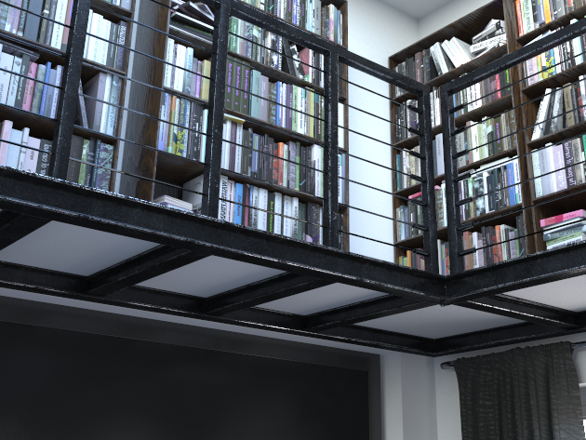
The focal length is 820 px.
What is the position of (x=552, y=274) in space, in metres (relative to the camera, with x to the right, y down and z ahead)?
(0.89, 0.19, 2.82)

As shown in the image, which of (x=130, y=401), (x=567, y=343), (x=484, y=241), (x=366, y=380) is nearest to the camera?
(x=130, y=401)

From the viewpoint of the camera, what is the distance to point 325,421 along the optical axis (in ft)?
13.2

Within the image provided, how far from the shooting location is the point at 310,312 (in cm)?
378

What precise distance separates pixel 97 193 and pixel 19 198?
0.21 m

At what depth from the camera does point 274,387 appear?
390cm

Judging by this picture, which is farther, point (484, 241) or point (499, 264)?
point (484, 241)

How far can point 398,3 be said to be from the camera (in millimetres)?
4930

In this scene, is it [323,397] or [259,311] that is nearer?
[259,311]

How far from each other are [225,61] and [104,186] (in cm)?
72

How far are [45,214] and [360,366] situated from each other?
2.34 meters

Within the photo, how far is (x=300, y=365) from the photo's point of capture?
4023 millimetres

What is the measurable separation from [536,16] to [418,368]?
1.90 m

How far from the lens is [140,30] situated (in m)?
3.69

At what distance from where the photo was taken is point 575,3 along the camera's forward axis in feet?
12.6

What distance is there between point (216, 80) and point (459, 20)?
6.91 feet

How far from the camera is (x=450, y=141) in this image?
336 centimetres

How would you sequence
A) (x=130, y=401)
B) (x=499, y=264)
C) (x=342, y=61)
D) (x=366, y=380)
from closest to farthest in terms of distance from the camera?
1. (x=499, y=264)
2. (x=342, y=61)
3. (x=130, y=401)
4. (x=366, y=380)

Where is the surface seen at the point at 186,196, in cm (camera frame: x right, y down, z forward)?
(-45, -10, 354)

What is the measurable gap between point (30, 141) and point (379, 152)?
2123mm

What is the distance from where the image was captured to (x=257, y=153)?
364 centimetres

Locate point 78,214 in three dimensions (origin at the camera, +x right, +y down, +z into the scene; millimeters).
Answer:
(-590, -17, 2305)

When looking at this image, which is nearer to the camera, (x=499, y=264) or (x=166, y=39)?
(x=499, y=264)
